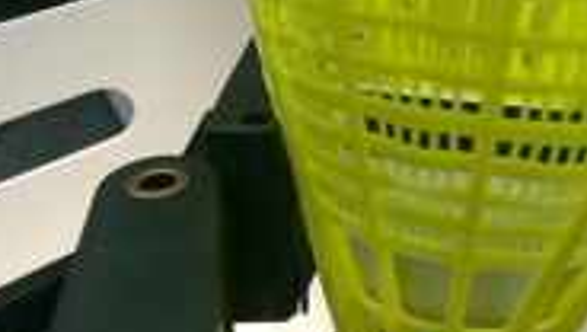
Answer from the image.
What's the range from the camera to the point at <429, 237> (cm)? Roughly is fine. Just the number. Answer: 7
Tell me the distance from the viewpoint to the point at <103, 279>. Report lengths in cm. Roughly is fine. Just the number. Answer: 7
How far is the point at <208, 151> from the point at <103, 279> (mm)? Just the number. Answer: 23
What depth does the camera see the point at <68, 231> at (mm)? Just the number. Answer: 305
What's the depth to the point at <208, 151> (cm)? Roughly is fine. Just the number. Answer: 9
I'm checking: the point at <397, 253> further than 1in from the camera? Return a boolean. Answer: True
